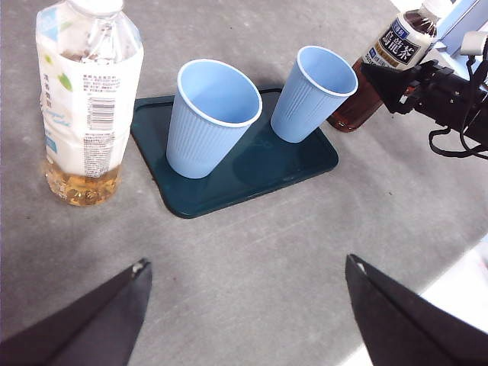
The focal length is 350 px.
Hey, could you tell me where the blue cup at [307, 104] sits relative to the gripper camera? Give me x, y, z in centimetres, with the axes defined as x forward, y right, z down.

(42.0, 7.0, -9.5)

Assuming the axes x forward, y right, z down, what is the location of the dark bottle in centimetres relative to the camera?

(43.7, 18.9, -17.1)

